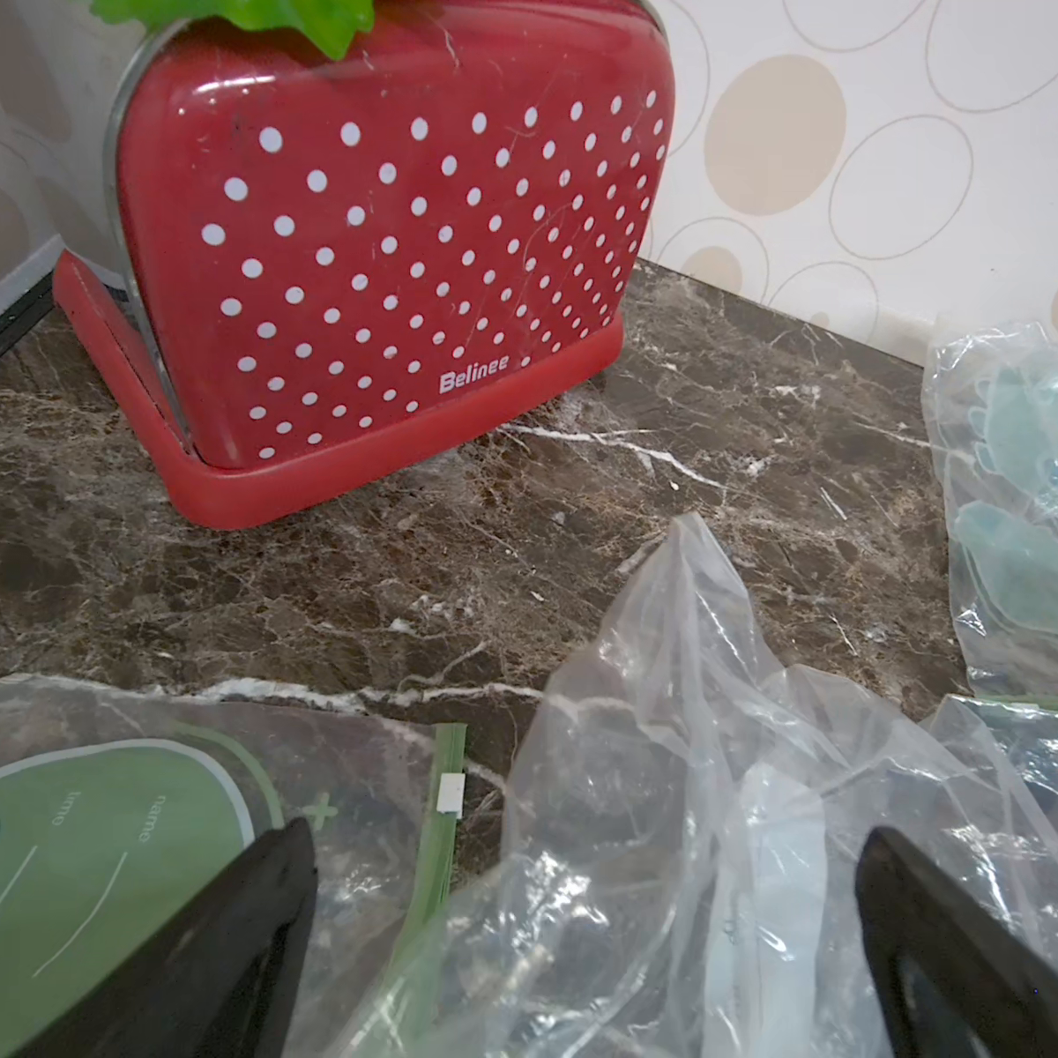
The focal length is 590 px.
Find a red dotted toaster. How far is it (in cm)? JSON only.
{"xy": [387, 214], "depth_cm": 20.8}
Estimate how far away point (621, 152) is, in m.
0.268
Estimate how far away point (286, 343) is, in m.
0.219
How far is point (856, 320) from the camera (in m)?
0.561
